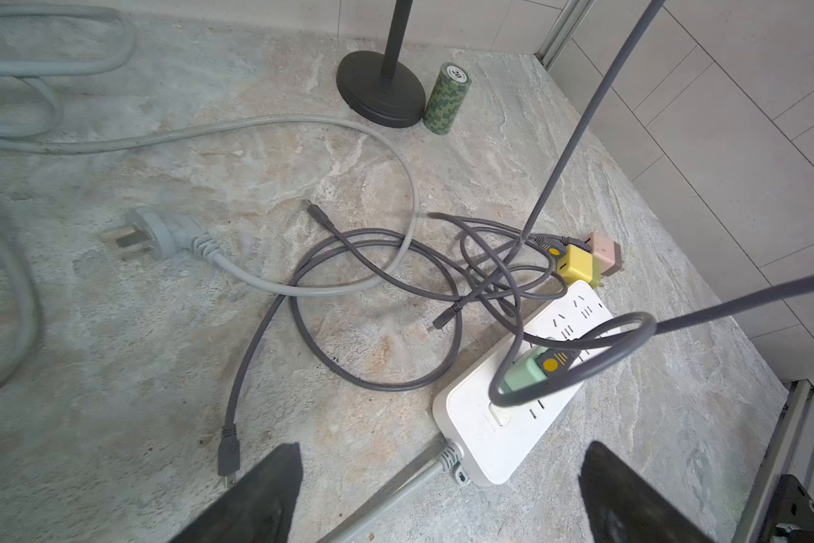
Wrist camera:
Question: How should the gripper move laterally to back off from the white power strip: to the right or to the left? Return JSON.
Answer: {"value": "left"}

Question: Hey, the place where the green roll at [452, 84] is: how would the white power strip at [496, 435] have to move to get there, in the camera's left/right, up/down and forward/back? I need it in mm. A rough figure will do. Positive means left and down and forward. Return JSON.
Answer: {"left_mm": 29, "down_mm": -316, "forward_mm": 127}

